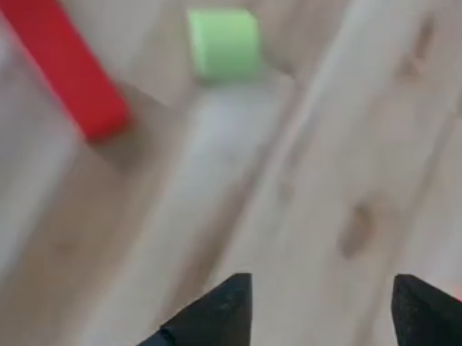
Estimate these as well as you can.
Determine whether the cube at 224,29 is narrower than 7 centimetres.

Yes

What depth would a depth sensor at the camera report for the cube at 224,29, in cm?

21.7 centimetres

